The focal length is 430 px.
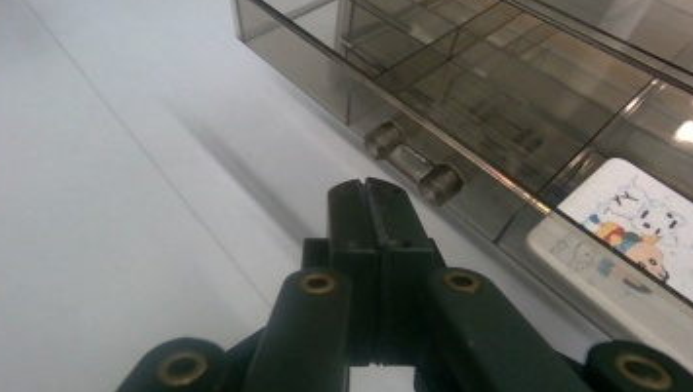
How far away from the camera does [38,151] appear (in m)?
0.234

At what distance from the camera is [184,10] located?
0.329 metres

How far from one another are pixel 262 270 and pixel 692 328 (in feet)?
0.520

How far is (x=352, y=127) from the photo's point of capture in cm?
16.9

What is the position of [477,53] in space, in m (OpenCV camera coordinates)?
(0.060, -0.065, 0.196)

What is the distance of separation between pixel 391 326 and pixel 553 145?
0.147 metres

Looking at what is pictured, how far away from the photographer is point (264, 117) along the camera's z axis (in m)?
0.266

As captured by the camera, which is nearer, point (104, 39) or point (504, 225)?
point (504, 225)

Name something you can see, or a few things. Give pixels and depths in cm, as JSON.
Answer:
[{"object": "drawer handle", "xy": [412, 162], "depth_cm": 14.4}]

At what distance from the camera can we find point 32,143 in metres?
0.237

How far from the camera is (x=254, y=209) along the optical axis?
224 mm

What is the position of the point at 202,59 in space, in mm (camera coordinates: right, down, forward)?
(-103, -97, 295)

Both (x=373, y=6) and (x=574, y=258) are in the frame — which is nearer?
(x=574, y=258)

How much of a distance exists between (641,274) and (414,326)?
67 mm

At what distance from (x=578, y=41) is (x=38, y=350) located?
252 millimetres

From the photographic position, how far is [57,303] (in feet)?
0.607

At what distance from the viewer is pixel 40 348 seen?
17.3 centimetres

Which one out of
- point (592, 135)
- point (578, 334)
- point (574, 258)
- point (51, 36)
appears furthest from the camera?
point (51, 36)
